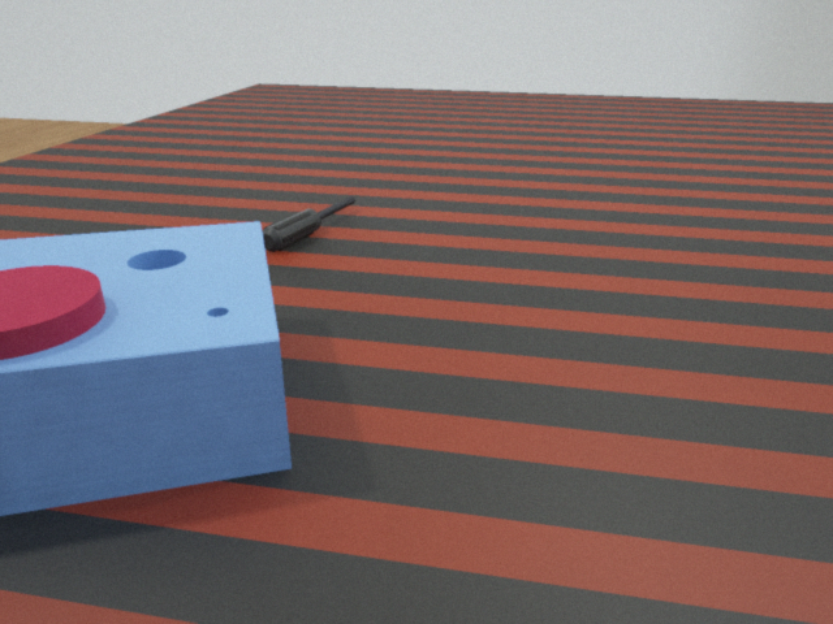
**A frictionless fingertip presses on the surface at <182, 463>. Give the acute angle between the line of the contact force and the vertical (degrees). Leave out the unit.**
90

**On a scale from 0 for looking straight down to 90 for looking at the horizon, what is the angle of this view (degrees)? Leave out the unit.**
64

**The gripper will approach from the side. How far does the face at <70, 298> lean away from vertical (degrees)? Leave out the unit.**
90

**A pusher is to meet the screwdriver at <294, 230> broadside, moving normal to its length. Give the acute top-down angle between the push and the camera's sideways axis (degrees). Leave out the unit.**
25

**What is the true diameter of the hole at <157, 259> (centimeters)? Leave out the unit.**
2.3

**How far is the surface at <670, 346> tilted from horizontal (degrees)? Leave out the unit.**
0

